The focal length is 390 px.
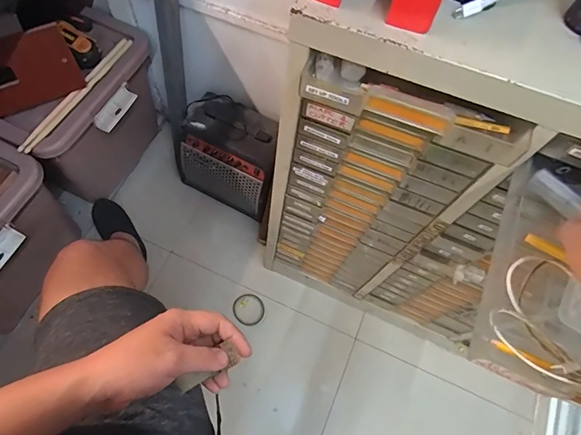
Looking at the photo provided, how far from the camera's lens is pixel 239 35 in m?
0.952

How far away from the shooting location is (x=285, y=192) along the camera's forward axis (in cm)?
71.4

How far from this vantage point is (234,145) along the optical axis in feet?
3.497

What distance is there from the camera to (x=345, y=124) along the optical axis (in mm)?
500

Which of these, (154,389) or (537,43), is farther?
(537,43)

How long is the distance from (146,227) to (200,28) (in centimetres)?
60.4

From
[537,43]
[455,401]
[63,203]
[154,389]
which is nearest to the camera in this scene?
[154,389]

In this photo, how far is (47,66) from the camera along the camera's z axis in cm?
84.1

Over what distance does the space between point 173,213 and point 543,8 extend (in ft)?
3.449

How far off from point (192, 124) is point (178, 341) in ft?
2.602

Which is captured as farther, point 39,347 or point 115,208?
point 115,208

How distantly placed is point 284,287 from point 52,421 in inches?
33.25

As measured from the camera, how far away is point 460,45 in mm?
385

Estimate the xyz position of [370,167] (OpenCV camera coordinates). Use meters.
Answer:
(0.113, -0.071, 0.570)

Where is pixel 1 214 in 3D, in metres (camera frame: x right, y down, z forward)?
(-0.604, -0.006, 0.764)

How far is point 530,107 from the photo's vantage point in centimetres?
37.5

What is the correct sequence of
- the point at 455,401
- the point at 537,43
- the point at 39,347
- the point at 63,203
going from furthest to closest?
the point at 63,203, the point at 455,401, the point at 39,347, the point at 537,43

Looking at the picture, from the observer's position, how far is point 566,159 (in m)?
0.432

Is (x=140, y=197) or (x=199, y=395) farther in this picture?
(x=140, y=197)

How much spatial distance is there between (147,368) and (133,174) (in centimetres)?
105.8

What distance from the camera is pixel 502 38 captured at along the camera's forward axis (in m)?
0.393

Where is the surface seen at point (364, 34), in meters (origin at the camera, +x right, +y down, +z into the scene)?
(0.069, -0.173, 0.377)

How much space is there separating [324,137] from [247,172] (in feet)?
1.787
